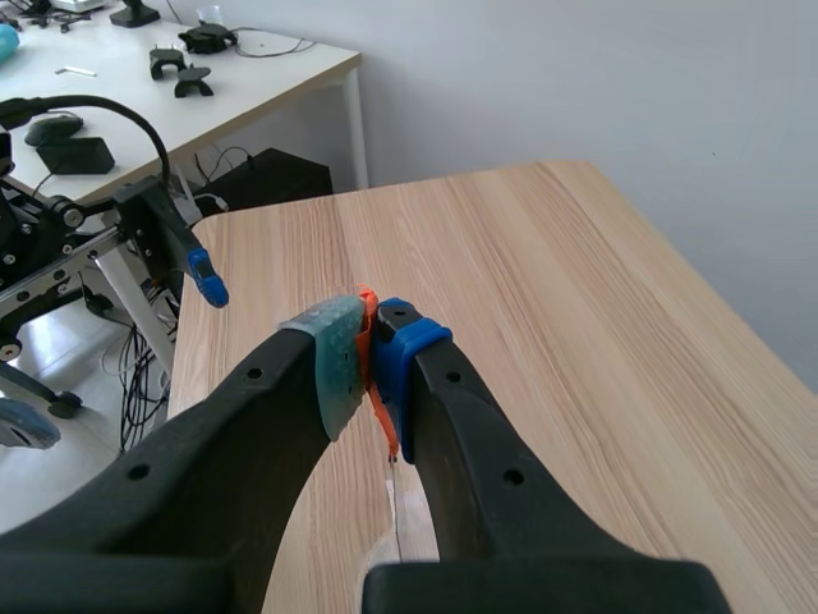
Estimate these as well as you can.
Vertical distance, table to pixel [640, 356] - 0.00 m
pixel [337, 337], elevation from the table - 0.33 m
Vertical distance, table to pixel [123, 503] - 0.36 m
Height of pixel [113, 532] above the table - 0.36 m
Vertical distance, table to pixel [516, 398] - 0.00 m
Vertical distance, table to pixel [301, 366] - 0.34 m
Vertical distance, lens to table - 0.41 m
